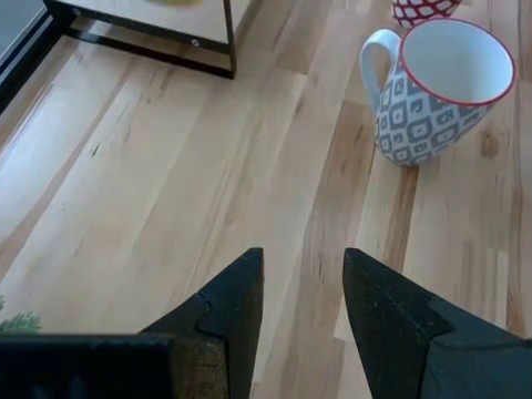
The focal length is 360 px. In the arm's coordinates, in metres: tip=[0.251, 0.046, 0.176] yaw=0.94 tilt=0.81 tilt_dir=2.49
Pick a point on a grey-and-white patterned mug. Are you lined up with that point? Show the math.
Grey-and-white patterned mug: pixel (452, 73)
Where the gripper would land if lowered straight down: (286, 336)
Offset right in the image ≈ 0.139 m
Offset up in the image ≈ 0.198 m
Image right, in the arm's axes = (cos(yaw), sin(yaw)) = (cos(0.94), sin(0.94)) = (0.590, 0.808)
Image up, in the arm's axes = (-sin(yaw), cos(yaw)) = (-0.808, 0.590)
Move = offset right * image right + offset up * image up = 0.139 * (0.590, 0.808) + 0.198 * (-0.808, 0.590) = (-0.078, 0.229) m
Target = tip + move = (0.251, 0.046) + (-0.078, 0.229) = (0.173, 0.275) m
Distance to move = sqrt((-0.078)^2 + 0.229^2) = 0.242 m
Lined up (within 0.02 m)? 0.242 >= 0.02, so no
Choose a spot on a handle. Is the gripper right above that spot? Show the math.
Handle: pixel (382, 38)
Where the gripper would land if lowered straight down: (286, 336)
Offset right in the image ≈ 0.075 m
Offset up in the image ≈ 0.209 m
Image right, in the arm's axes = (cos(yaw), sin(yaw)) = (cos(0.94), sin(0.94)) = (0.590, 0.808)
Image up, in the arm's axes = (-sin(yaw), cos(yaw)) = (-0.808, 0.590)
Move = offset right * image right + offset up * image up = 0.075 * (0.590, 0.808) + 0.209 * (-0.808, 0.590) = (-0.125, 0.184) m
Target = tip + move = (0.251, 0.046) + (-0.125, 0.184) = (0.126, 0.230) m
Distance to move = sqrt((-0.125)^2 + 0.184^2) = 0.222 m
Lined up (within 0.02 m)? 0.222 >= 0.02, so no
